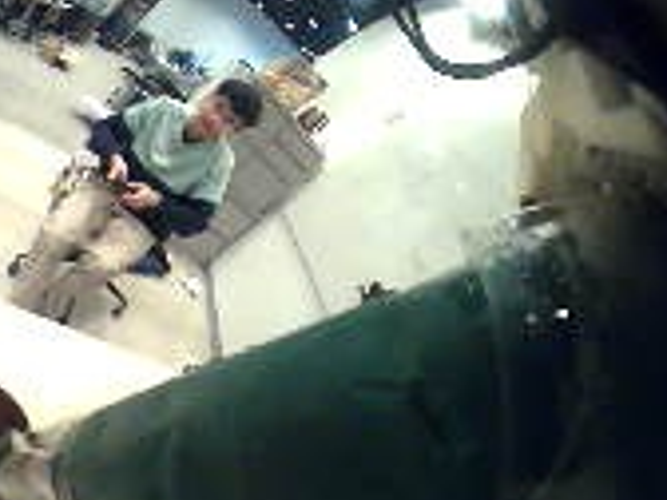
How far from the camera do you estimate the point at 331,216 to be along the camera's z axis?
2.065 meters

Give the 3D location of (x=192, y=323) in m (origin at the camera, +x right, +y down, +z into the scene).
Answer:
(-0.957, 0.483, 1.889)

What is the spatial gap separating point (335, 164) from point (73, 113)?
260.9 centimetres

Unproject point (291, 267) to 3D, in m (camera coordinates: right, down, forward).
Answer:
(-0.263, 0.112, 1.991)

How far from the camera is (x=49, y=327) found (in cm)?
35.6

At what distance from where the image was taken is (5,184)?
42.80 inches

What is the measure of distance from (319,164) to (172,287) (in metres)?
1.413

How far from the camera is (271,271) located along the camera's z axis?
6.768ft

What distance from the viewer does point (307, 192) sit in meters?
2.321

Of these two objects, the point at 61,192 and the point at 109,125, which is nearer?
the point at 109,125

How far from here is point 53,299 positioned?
0.789m

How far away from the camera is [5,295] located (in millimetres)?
752

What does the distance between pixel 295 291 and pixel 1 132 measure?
236.2 centimetres

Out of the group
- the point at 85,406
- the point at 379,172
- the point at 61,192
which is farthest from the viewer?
the point at 379,172

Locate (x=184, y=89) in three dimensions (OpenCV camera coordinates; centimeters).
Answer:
(-135.1, -185.3, 296.2)

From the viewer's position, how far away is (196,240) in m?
2.359

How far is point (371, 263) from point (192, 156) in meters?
1.038

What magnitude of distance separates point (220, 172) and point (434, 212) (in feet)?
3.578

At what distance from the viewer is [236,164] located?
2132mm

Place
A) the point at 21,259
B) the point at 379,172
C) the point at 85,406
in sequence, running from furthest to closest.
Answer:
the point at 379,172 > the point at 21,259 > the point at 85,406

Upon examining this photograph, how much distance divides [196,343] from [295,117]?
1.752 m

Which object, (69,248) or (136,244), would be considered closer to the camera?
(69,248)
